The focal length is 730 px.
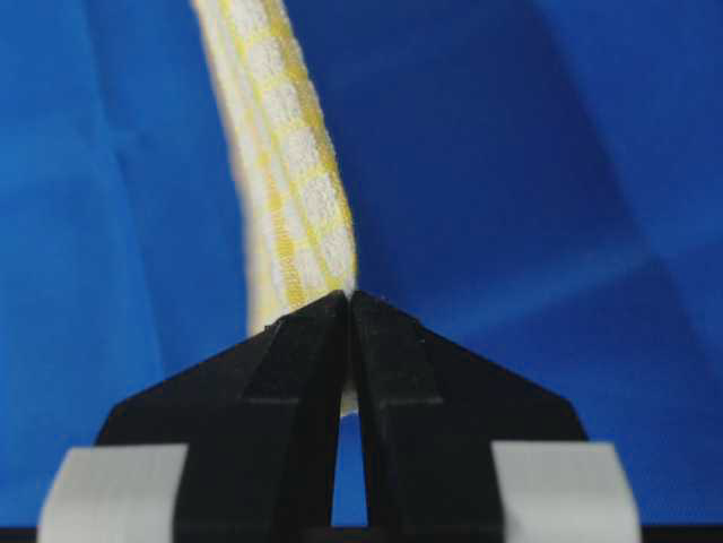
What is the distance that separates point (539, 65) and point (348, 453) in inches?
6.84

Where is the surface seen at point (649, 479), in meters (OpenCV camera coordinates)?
(0.101, 0.068, 0.254)

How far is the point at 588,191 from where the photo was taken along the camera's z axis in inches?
11.20

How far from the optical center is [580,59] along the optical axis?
299 millimetres

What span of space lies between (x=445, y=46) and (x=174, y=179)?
0.129m

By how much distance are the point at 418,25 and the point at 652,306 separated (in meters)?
0.152

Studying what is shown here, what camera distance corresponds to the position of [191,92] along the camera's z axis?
0.325 meters

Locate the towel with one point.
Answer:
(295,192)

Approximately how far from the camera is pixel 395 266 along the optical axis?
0.291 metres

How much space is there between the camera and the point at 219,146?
0.315 meters

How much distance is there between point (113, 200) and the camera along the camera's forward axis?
0.320 m

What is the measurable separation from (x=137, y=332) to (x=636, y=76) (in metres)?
0.226

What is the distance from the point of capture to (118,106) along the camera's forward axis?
33.1cm

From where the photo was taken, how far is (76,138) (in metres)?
0.332

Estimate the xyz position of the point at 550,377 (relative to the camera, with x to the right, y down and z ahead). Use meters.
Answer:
(0.071, 0.035, 0.269)
